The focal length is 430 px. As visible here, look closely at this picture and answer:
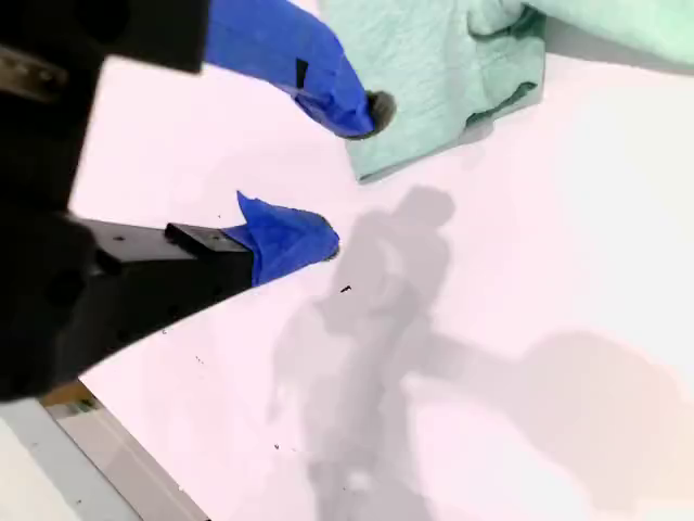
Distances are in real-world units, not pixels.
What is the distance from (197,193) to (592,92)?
0.178 metres

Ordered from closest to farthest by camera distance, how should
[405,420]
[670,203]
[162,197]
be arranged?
[670,203], [405,420], [162,197]

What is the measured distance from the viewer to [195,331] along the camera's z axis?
0.220 meters

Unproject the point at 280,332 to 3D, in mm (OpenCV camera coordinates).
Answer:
(-30, 29, 187)

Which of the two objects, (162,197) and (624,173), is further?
(162,197)

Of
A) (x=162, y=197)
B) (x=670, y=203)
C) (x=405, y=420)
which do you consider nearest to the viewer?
(x=670, y=203)

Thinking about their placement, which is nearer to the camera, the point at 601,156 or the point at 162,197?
the point at 601,156

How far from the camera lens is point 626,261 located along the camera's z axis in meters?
0.112

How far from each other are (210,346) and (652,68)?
20.3 centimetres

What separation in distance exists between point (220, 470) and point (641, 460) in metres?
0.175

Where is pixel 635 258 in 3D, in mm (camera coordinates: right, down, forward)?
(75, -2, 111)

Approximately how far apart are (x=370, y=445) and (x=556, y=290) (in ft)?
0.280

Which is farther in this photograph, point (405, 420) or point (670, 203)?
point (405, 420)

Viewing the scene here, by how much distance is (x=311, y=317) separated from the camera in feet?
0.580

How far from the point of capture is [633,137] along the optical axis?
4.41 inches

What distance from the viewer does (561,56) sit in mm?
125

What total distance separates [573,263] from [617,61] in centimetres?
5.6

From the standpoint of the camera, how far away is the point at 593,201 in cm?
11.7

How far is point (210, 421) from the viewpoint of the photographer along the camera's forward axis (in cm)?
21.1

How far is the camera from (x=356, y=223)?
166 millimetres

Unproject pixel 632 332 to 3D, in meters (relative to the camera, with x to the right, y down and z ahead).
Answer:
(0.074, 0.017, 0.110)

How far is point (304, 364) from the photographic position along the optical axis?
0.583 feet
